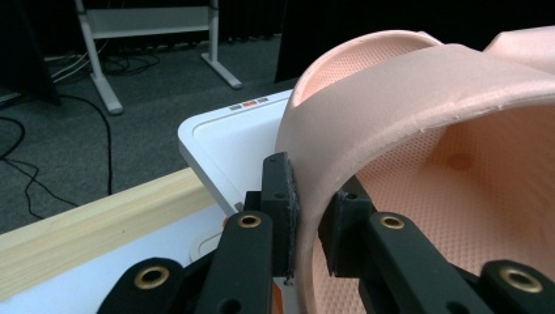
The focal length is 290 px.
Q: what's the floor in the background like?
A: dark grey carpet
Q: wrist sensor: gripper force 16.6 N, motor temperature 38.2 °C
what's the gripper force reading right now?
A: the gripper force is 16.6 N.
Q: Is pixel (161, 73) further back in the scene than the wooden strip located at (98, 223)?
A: Yes
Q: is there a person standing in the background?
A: no, there's nobody in view.
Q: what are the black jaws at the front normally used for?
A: they're used for gripping and holding things.
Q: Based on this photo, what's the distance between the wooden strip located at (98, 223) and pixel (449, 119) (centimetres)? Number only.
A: 38
